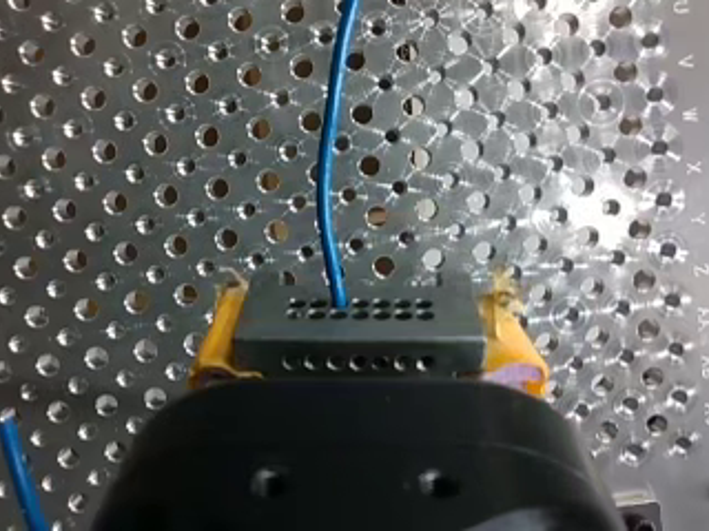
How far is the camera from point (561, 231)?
258 millimetres

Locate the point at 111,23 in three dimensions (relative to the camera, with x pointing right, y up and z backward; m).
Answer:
(-0.090, 0.090, -0.250)

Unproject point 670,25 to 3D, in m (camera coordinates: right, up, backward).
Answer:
(0.117, 0.089, -0.247)

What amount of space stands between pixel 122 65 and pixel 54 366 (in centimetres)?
12.2

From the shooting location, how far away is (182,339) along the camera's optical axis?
266mm

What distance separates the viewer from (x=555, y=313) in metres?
0.262

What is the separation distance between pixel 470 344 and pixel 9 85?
8.88 inches

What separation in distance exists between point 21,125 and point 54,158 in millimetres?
17

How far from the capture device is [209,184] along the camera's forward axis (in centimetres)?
25.8

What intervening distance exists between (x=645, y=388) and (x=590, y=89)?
120 mm

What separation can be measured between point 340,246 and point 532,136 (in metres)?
0.085

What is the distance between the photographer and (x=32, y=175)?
0.258 m

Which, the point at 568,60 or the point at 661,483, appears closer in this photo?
the point at 568,60

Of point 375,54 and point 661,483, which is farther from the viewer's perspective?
point 661,483

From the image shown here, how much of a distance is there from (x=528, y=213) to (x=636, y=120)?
53 mm

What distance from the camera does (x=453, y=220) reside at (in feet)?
0.846

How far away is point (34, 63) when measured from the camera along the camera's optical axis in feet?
0.831

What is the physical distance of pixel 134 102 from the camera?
0.254m

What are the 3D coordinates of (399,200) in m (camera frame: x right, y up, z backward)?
(0.018, 0.025, -0.257)

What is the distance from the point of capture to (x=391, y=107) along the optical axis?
253 mm
